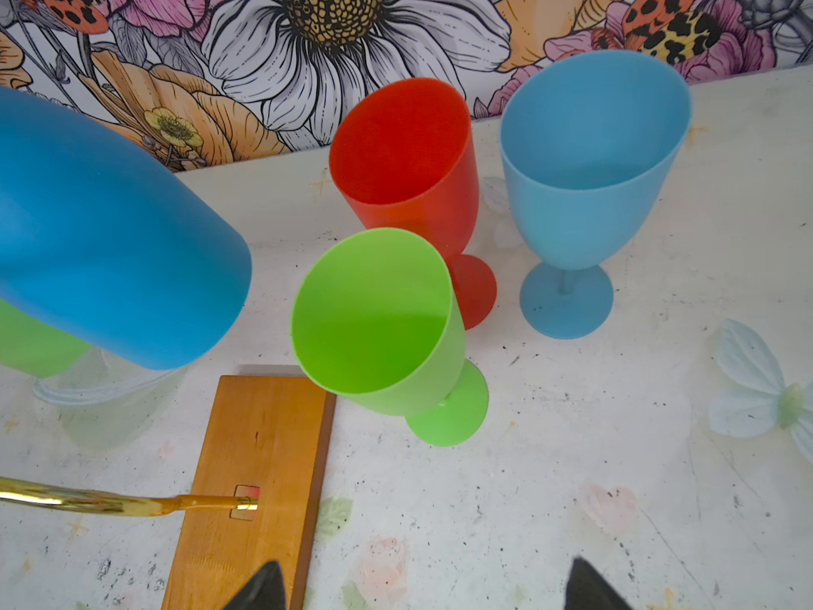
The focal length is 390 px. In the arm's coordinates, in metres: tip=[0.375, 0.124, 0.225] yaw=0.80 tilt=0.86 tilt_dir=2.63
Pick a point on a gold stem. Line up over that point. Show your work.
Gold stem: pixel (19, 493)
Going straight down, the gripper lands at: (501, 535)
Error right in the image ≈ -0.205 m
Error up in the image ≈ 0.025 m
Image right, in the arm's axes = (cos(yaw), sin(yaw)) = (cos(0.80), sin(0.80)) = (0.697, 0.717)
Image up, in the arm's axes = (-sin(yaw), cos(yaw)) = (-0.717, 0.697)
Move = error right * image right + error up * image up = -0.205 * (0.697, 0.717) + 0.025 * (-0.717, 0.697) = (-0.161, -0.130) m
New position = tip + move = (0.375, 0.124) + (-0.161, -0.130) = (0.214, -0.006) m
Distance to move = sqrt((-0.161)^2 + (-0.130)^2) = 0.207 m
Lined up before the move (within 0.02 m)? 0.207 >= 0.02, so no
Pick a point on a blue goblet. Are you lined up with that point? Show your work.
Blue goblet: pixel (594, 126)
Going straight down, the gripper lands at: (501, 535)
Error right in the image ≈ 0.080 m
Error up in the image ≈ 0.212 m
Image right, in the arm's axes = (cos(yaw), sin(yaw)) = (cos(0.80), sin(0.80)) = (0.697, 0.717)
Image up, in the arm's axes = (-sin(yaw), cos(yaw)) = (-0.717, 0.697)
Move = error right * image right + error up * image up = 0.080 * (0.697, 0.717) + 0.212 * (-0.717, 0.697) = (-0.096, 0.205) m
New position = tip + move = (0.375, 0.124) + (-0.096, 0.205) = (0.279, 0.329) m
Distance to move = sqrt((-0.096)^2 + 0.205^2) = 0.226 m
Lined up (within 0.02 m)? 0.226 >= 0.02, so no
